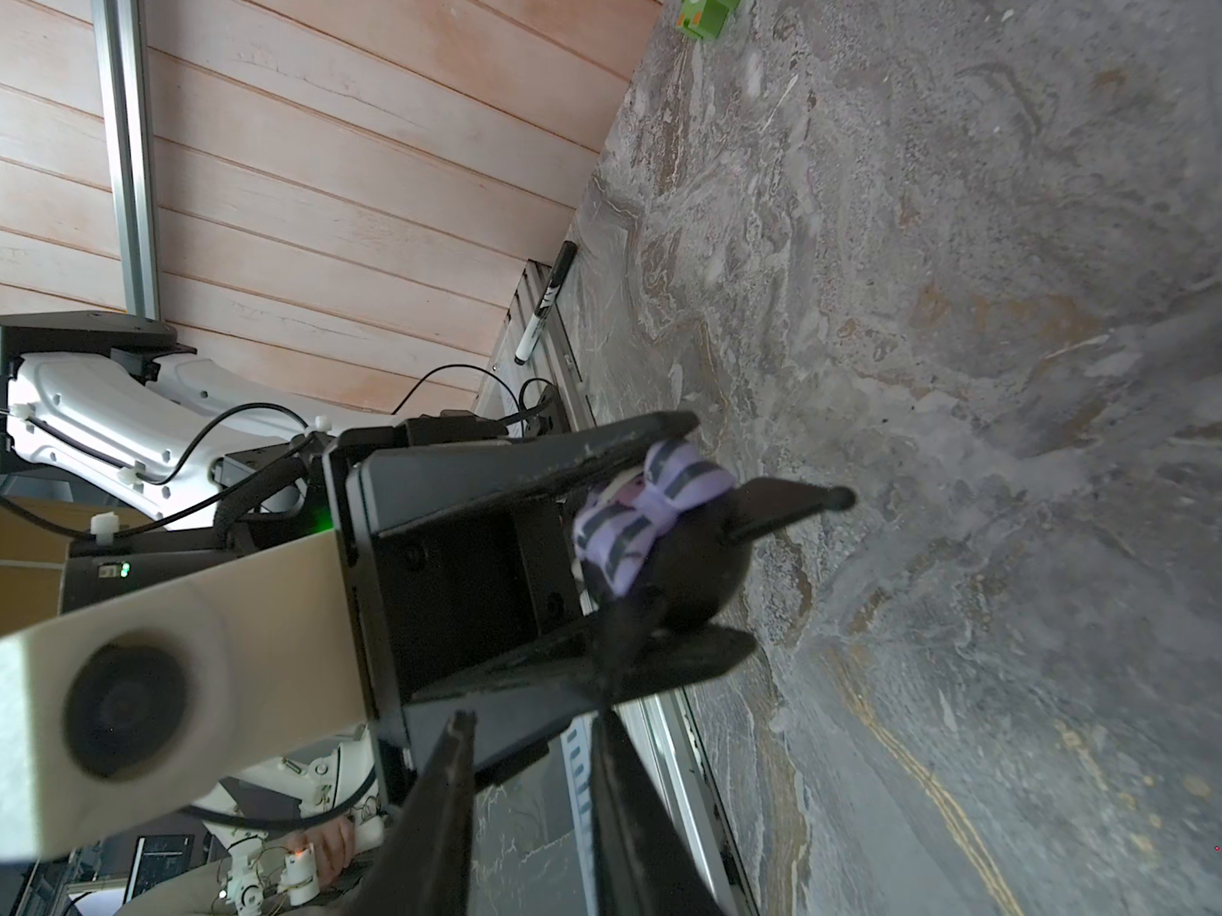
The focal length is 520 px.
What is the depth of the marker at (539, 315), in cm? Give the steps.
Actual size ≈ 14.6 cm
Edge pixels: (518, 364), (572, 242)
Apparent size = √((572 - 518)² + (364 - 242)²) = 133 px
Distance = focal length × actual size / apparent size = 520 × 14.6 / 133 = 57.1 cm
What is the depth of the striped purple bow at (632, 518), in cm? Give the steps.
Actual size ≈ 2.7 cm
Edge pixels: (589, 561), (698, 454)
Apparent size = √((698 - 589)² + (561 - 454)²) = 153 px
Distance = focal length × actual size / apparent size = 520 × 2.7 / 153 = 9.2 cm
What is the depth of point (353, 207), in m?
0.61
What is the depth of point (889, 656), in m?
0.20
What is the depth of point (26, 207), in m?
0.54
